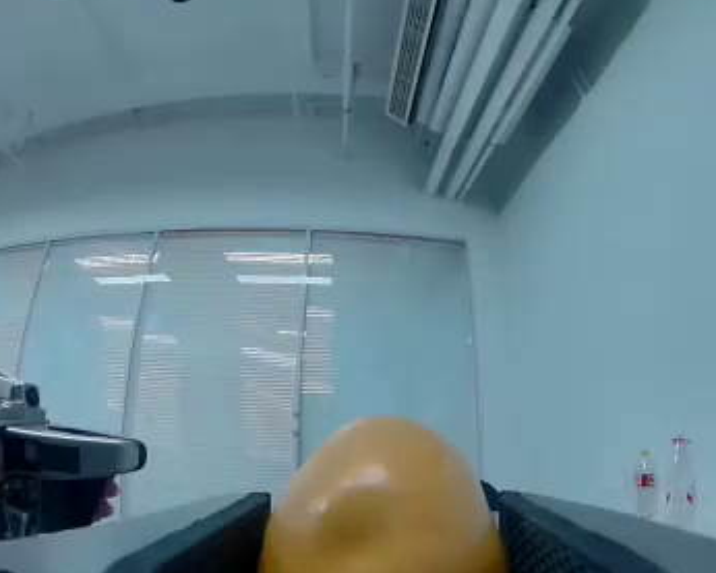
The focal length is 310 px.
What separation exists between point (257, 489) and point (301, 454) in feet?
1.110

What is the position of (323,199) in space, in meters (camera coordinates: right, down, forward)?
(-0.259, -0.657, 2.375)

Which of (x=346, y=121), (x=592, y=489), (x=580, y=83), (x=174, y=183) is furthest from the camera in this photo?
(x=174, y=183)

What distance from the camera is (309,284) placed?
2097 millimetres

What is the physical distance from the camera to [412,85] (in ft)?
5.642

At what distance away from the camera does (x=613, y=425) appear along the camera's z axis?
0.973 meters

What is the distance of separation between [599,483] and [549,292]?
1.046 meters

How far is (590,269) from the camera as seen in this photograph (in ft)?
4.213

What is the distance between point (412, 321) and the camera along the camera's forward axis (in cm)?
201.9

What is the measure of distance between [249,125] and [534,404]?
3.125 meters

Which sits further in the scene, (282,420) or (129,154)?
(129,154)

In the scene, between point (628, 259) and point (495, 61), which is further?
point (495, 61)

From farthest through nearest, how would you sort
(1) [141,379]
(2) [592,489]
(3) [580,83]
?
(1) [141,379] → (3) [580,83] → (2) [592,489]

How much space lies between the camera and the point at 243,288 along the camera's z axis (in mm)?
2067

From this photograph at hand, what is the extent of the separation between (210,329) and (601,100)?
8.442 ft

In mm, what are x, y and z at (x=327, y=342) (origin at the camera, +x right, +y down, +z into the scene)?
(-192, 347, 1942)

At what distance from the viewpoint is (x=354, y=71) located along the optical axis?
217.9 centimetres

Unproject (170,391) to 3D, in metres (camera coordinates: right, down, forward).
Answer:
(-1.205, 0.627, 1.775)

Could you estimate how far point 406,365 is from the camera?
6.228 feet

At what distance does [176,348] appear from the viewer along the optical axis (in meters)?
1.888

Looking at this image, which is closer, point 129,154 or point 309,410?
point 309,410

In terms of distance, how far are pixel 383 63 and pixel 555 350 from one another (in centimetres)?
227.3

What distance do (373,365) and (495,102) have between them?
1.727 m
